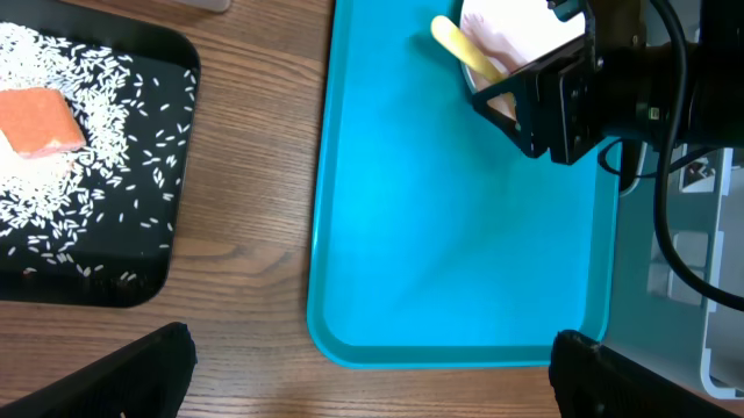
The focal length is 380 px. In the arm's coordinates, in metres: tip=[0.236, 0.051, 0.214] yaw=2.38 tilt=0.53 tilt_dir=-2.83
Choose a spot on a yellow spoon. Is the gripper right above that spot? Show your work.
Yellow spoon: at (448, 34)
Going straight down, the gripper lands at: (298, 253)
Gap right in the picture ≈ 0.121 m
Gap up in the picture ≈ 0.186 m
Picture right, in the arm's axes = (cos(yaw), sin(yaw)) = (cos(2.38), sin(2.38)) = (-0.724, 0.690)
Picture up, in the arm's axes = (-sin(yaw), cos(yaw)) = (-0.690, -0.724)
Move = gap right * picture right + gap up * picture up = 0.121 * (-0.724, 0.690) + 0.186 * (-0.690, -0.724) = (-0.216, -0.051) m
Goal = tip + move = (0.236, 0.051) + (-0.216, -0.051) = (0.020, 0.000) m
Distance to move = sqrt((-0.216)^2 + (-0.051)^2) = 0.222 m
Lined up (within 0.02 m)? 0.222 >= 0.02, so no
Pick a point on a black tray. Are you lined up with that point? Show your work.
Black tray: at (120, 245)
Going straight down, the gripper lands at: (298, 253)
Gap right in the picture ≈ -0.129 m
Gap up in the picture ≈ 0.007 m
Picture right, in the arm's axes = (cos(yaw), sin(yaw)) = (cos(2.38), sin(2.38)) = (-0.724, 0.690)
Picture up, in the arm's axes = (-sin(yaw), cos(yaw)) = (-0.690, -0.724)
Move = gap right * picture right + gap up * picture up = -0.129 * (-0.724, 0.690) + 0.007 * (-0.690, -0.724) = (0.089, -0.094) m
Goal = tip + move = (0.236, 0.051) + (0.089, -0.094) = (0.325, -0.043) m
Distance to move = sqrt(0.089^2 + (-0.094)^2) = 0.129 m
Lined up (within 0.02 m)? 0.129 >= 0.02, so no
